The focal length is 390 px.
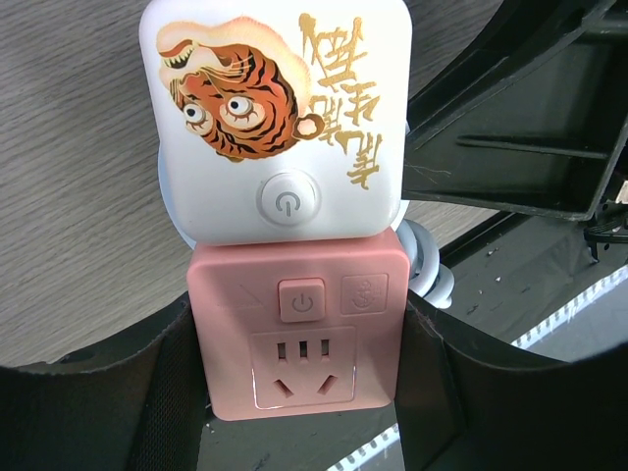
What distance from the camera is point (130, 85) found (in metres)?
0.169

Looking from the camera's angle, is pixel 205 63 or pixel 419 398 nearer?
pixel 205 63

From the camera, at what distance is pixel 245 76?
0.081 m

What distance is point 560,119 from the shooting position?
128 mm

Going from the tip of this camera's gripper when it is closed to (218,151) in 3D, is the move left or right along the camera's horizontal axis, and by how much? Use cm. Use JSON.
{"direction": "left", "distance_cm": 1.9}

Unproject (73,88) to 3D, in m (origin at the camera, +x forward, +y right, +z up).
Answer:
(0.162, -0.103, 0.063)

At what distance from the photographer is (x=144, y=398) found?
76 millimetres

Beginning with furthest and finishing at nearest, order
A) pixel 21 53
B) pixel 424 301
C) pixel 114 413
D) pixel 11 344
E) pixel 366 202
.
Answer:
pixel 11 344
pixel 21 53
pixel 424 301
pixel 366 202
pixel 114 413

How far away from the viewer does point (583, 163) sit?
0.431 ft

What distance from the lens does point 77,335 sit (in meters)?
0.199

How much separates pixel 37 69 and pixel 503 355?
0.637 feet

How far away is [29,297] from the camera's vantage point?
0.184m

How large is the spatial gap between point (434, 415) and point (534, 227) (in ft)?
0.827

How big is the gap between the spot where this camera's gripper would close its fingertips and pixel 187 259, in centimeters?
8.6

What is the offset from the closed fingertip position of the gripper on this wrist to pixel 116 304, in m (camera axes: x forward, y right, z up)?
(0.051, -0.101, -0.017)

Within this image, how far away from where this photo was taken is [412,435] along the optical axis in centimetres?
10.7

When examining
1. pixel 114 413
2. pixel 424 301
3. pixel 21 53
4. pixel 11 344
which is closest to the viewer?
pixel 114 413

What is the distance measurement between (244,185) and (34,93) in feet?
0.425

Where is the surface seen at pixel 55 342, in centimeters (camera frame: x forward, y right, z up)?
(19.6, -13.4, -5.4)

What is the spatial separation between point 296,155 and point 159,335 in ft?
0.172

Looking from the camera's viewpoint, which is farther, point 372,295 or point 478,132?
point 478,132

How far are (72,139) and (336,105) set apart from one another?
141 mm

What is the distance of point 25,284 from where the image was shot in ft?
0.595

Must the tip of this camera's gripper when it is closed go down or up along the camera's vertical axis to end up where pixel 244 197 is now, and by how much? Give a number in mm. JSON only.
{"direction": "up", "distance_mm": 28}

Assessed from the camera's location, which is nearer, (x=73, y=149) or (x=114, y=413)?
(x=114, y=413)

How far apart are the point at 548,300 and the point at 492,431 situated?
0.318 metres

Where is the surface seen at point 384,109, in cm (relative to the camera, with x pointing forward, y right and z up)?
(8.6, 1.6, 2.9)
